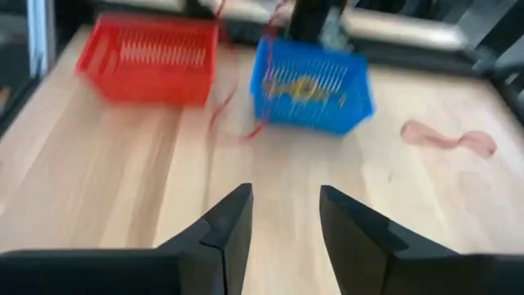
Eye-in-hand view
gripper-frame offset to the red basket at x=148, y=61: left by 7.1 inches, then up by 1.6 inches, then forward by 12.3 inches
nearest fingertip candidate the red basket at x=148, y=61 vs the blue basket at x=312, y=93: the blue basket
